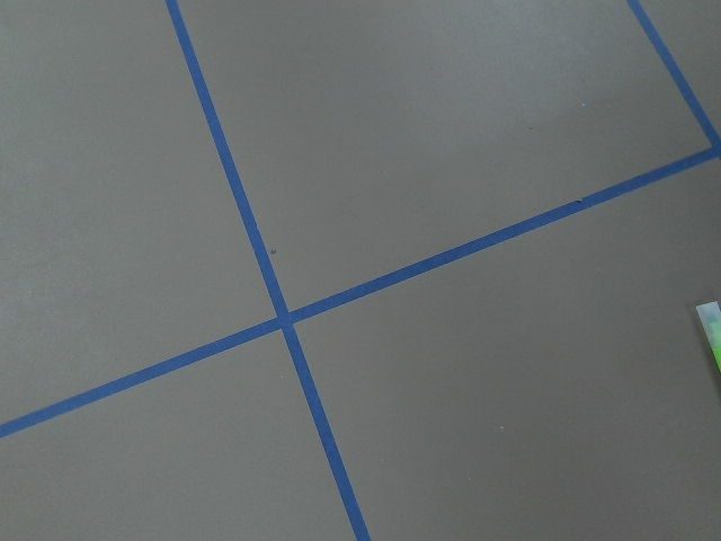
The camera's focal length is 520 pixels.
The spot at <51, 494> has a depth from the camera of 40.9 cm.
The range from the camera to the spot at <53, 375> is 42.9 cm.
The 3D distance between the spot at <51, 494> and the spot at <251, 59> comes to 40.6 cm.
The depth of the spot at <214, 211> is 45.4 cm.
The real-world distance between the spot at <477, 167> and the spot at <214, 211> is approximately 23.2 cm.
The real-world distance between the spot at <144, 269> and the spot at <614, 195> is approximately 40.6 cm.
